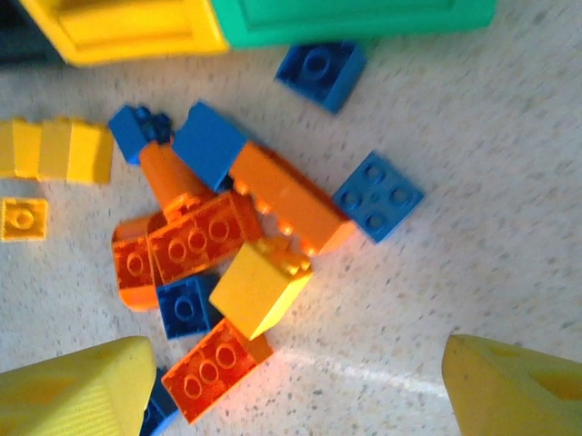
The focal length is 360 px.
**Question:** If you faced the camera, which of your ears, right or left, would be farther from the long orange brick at (195,240)?
**Answer:** left

**Question:** Trimming the picture strip by strip from its bottom, does the square blue brick at (376,195) survive longer than the tilted yellow brick at (261,286)?
**Answer:** yes

**Question:** Splitting the image with a vertical line between the tilted yellow brick at (261,286) and the square blue brick at (376,195), is the tilted yellow brick at (261,286) in the right or left part?
**Answer:** left

**Question:** Which edge should a side-to-side scan start from, left or right, if the tilted yellow brick at (261,286) is meant to come after the square blue brick at (376,195)?
**Answer:** right

